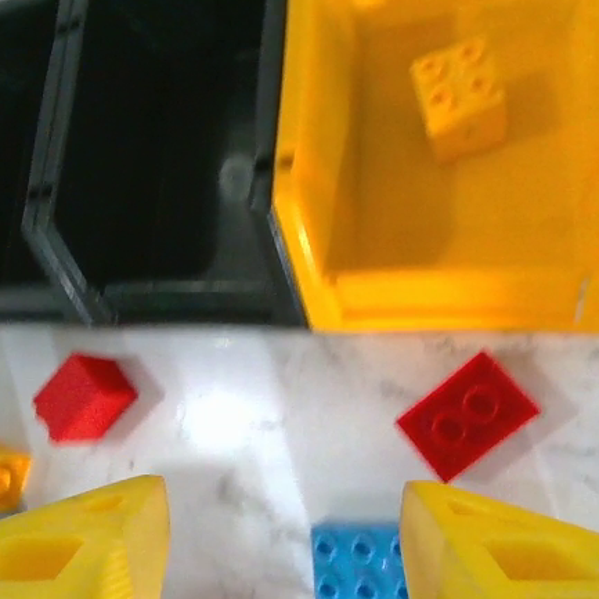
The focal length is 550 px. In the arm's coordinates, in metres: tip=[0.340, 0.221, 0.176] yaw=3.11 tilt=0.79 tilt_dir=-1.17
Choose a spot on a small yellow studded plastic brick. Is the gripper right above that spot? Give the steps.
Small yellow studded plastic brick: pixel (458, 87)
Spot straight below the gripper: (424, 473)
Error right in the picture ≈ 0.028 m
Error up in the picture ≈ 0.153 m
Picture right, in the arm's axes = (cos(yaw), sin(yaw)) = (cos(3.11), sin(3.11)) = (-1.000, 0.032)
Picture up, in the arm's axes = (-sin(yaw), cos(yaw)) = (-0.032, -1.000)
Move = error right × picture right + error up × picture up = 0.028 × (-1.000, 0.032) + 0.153 × (-0.032, -1.000) = (-0.033, -0.152) m
New position = tip + move = (0.340, 0.221) + (-0.033, -0.152) = (0.307, 0.069) m
Distance to move = √((-0.033)² + (-0.152)²) = 0.156 m
Lined up (within 0.02 m)? 0.156 ≥ 0.02, so no
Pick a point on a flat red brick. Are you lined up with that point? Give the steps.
Flat red brick: pixel (469, 417)
Spot straight below the gripper: (424, 473)
Error right in the picture ≈ 0.018 m
Error up in the picture ≈ 0.022 m
Picture right, in the arm's axes = (cos(yaw), sin(yaw)) = (cos(3.11), sin(3.11)) = (-1.000, 0.032)
Picture up, in the arm's axes = (-sin(yaw), cos(yaw)) = (-0.032, -1.000)
Move = error right × picture right + error up × picture up = 0.018 × (-1.000, 0.032) + 0.022 × (-0.032, -1.000) = (-0.019, -0.021) m
New position = tip + move = (0.340, 0.221) + (-0.019, -0.021) = (0.321, 0.200) m
Distance to move = √((-0.019)² + (-0.021)²) = 0.028 m
Lined up (within 0.02 m)? 0.028 ≥ 0.02, so no
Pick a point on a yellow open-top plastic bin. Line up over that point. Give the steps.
Yellow open-top plastic bin: pixel (462, 300)
Spot straight below the gripper: (424, 473)
Error right in the picture ≈ 0.021 m
Error up in the picture ≈ 0.065 m
Picture right, in the arm's axes = (cos(yaw), sin(yaw)) = (cos(3.11), sin(3.11)) = (-1.000, 0.032)
Picture up, in the arm's axes = (-sin(yaw), cos(yaw)) = (-0.032, -1.000)
Move = error right × picture right + error up × picture up = 0.021 × (-1.000, 0.032) + 0.065 × (-0.032, -1.000) = (-0.023, -0.064) m
New position = tip + move = (0.340, 0.221) + (-0.023, -0.064) = (0.317, 0.157) m
Distance to move = √((-0.023)² + (-0.064)²) = 0.068 m
Lined up before moving (within 0.02 m)? 0.068 ≥ 0.02, so no
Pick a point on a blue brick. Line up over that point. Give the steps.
Blue brick: pixel (363, 566)
Spot straight below the gripper: (424, 473)
Error right in the picture ≈ -0.028 m
Error up in the picture ≈ -0.037 m
Picture right, in the arm's axes = (cos(yaw), sin(yaw)) = (cos(3.11), sin(3.11)) = (-1.000, 0.032)
Picture up, in the arm's axes = (-sin(yaw), cos(yaw)) = (-0.032, -1.000)
Move = error right × picture right + error up × picture up = -0.028 × (-1.000, 0.032) + (-0.037) × (-0.032, -1.000) = (0.029, 0.036) m
New position = tip + move = (0.340, 0.221) + (0.029, 0.036) = (0.369, 0.257) m
Distance to move = √(0.029² + 0.036²) = 0.046 m
Lined up before moving (within 0.02 m)? 0.046 ≥ 0.02, so no
